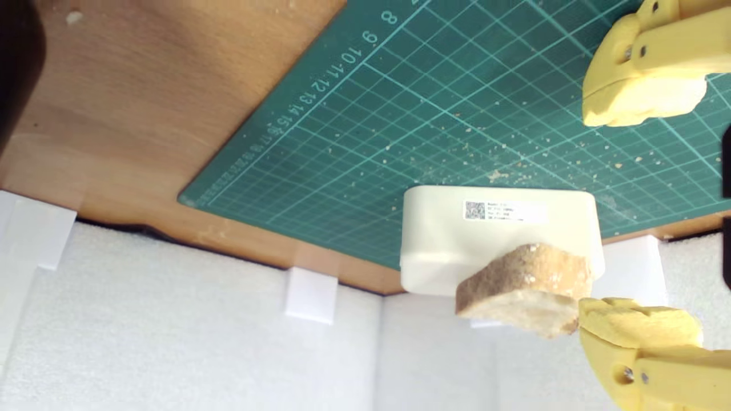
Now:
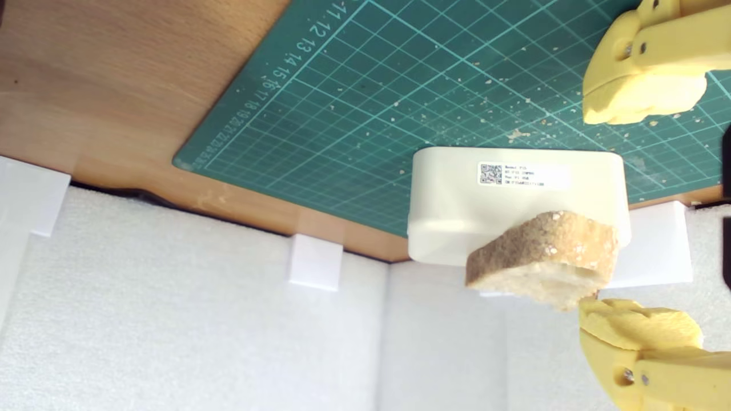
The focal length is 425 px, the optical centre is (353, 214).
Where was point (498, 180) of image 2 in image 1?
[481, 216]
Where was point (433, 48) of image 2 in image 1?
[419, 102]
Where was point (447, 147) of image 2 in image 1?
[434, 186]
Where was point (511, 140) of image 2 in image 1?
[492, 180]
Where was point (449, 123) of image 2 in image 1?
[435, 165]
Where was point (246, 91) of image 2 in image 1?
[252, 136]
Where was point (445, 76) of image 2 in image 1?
[430, 125]
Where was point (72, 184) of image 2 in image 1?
[77, 220]
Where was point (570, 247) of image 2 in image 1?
[546, 276]
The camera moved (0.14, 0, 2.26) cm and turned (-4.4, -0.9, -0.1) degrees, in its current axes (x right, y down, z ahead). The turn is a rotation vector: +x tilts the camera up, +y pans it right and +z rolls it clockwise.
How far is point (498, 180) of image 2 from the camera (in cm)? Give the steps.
Same point in image 1: (481, 216)
Lens distortion: small
With the camera's turn undone = (481, 216) rotated by (4.4, 0.9, 0.1) degrees = (489, 183)
Shift in x = 489 − 498 = -9 px, too small to triangulate
Depth by eye ≈ 27.7 cm
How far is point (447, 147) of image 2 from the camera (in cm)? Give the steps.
Same point in image 1: (434, 186)
Lens distortion: small
With the camera's turn undone = (434, 186) rotated by (4.4, 0.9, 0.1) degrees = (442, 153)
Shift in y = 153 − 147 = 6 px, too small to triangulate
Depth by eye ≈ 28.8 cm
